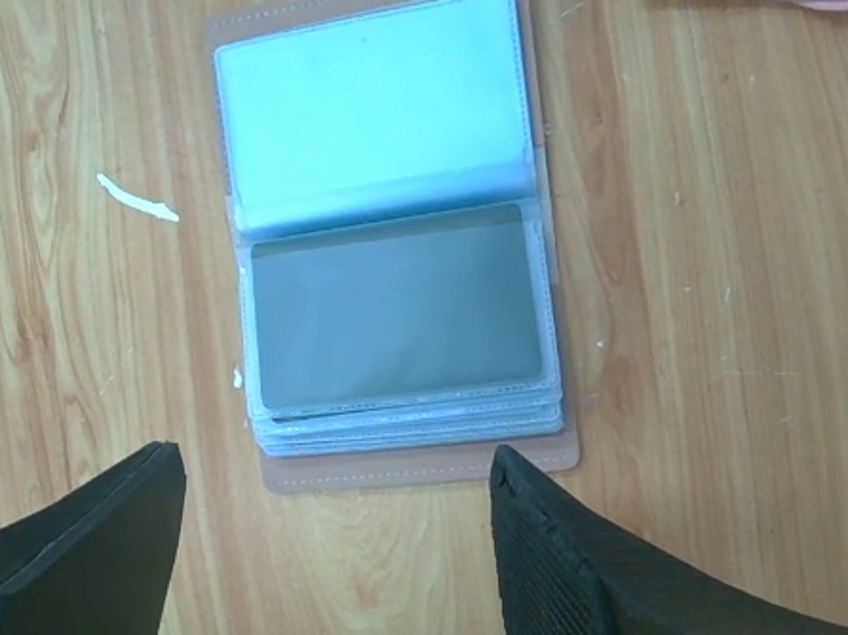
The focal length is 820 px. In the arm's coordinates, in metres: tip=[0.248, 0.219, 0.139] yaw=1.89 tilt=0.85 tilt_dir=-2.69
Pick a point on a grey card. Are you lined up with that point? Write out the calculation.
Grey card: at (398, 318)
Going straight down, the gripper lands at: (392, 413)
Error right in the picture: about 0.001 m
Error up in the picture: about 0.029 m
Picture right, in the arm's axes = (cos(yaw), sin(yaw)) = (cos(1.89), sin(1.89)) = (-0.314, 0.949)
Picture up, in the arm's axes = (-sin(yaw), cos(yaw)) = (-0.949, -0.314)
Move = error right * picture right + error up * picture up = 0.001 * (-0.314, 0.949) + 0.029 * (-0.949, -0.314) = (-0.028, -0.008) m
Target = tip + move = (0.248, 0.219) + (-0.028, -0.008) = (0.220, 0.211) m
Length of the move = sqrt((-0.028)^2 + (-0.008)^2) = 0.029 m
Lined up (within 0.02 m)? 0.029 >= 0.02, so no
